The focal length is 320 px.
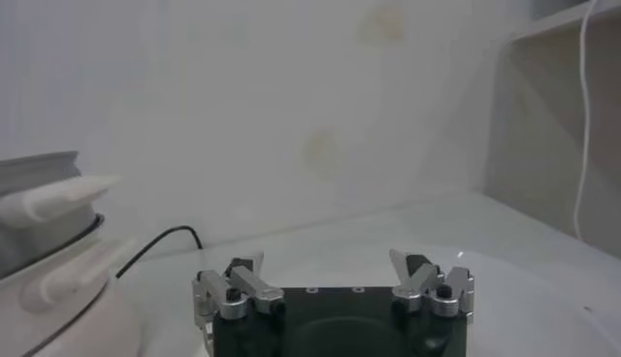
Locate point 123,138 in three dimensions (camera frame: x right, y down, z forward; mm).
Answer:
(-324, -79, 543)

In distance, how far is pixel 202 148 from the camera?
54.7cm

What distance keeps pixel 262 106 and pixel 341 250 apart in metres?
0.27

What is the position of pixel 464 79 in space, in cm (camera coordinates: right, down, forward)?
(25.3, -17.6, 53.2)

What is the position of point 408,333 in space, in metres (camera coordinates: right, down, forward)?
(0.040, 0.062, 0.133)

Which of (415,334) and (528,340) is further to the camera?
(528,340)

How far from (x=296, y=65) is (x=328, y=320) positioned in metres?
0.45

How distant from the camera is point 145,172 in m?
0.56

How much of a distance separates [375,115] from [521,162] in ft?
0.94

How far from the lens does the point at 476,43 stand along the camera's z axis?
0.52 meters

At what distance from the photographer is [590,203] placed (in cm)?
60.1

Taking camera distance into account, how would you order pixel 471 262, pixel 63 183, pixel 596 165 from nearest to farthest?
pixel 63 183 → pixel 471 262 → pixel 596 165

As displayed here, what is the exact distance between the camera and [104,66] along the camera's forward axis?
507 mm

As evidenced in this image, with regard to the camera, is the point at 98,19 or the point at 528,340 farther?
the point at 98,19

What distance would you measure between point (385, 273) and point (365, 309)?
0.834ft

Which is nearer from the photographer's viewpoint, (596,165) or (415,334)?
(415,334)

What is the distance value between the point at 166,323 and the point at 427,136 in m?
0.48

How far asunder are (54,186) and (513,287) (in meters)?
0.38

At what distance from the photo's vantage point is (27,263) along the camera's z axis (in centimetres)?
22.6

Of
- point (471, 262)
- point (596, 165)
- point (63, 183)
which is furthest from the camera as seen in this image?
point (596, 165)

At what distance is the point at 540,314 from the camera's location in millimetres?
254

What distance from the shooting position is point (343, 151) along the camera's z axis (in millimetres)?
556

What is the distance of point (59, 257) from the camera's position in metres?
0.24
